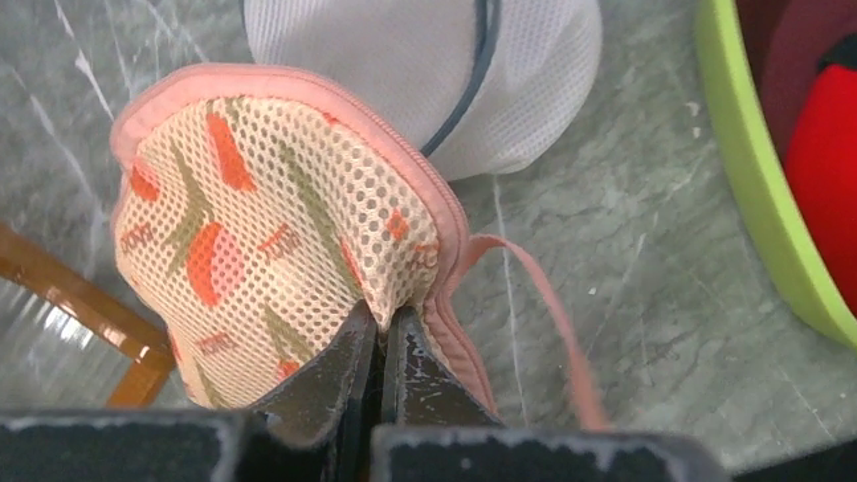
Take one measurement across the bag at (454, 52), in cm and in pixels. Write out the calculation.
True size ≈ 20.2 cm
Edges: (252, 52), (599, 52)
Size in the image = 599 − 252 = 347 px
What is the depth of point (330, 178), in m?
0.134
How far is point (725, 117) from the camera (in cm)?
30.2
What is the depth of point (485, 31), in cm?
26.1
